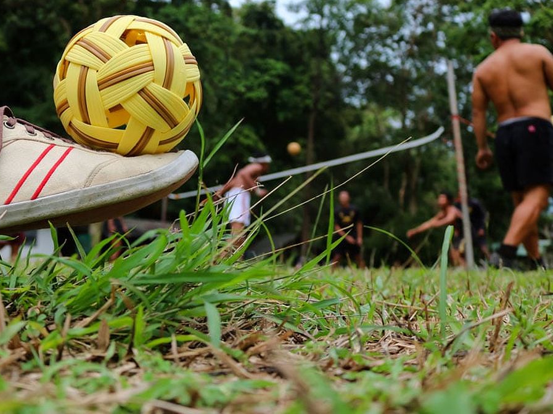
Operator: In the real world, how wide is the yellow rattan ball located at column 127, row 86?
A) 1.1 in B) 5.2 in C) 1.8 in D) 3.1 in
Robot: B
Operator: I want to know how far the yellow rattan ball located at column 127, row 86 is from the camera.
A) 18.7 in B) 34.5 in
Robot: B
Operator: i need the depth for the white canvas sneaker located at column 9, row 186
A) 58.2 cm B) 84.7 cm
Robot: B
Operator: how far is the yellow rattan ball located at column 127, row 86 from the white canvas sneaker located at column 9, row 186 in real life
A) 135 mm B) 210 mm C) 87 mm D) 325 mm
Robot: A
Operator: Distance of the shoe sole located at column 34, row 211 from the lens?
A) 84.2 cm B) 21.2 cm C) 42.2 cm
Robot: A
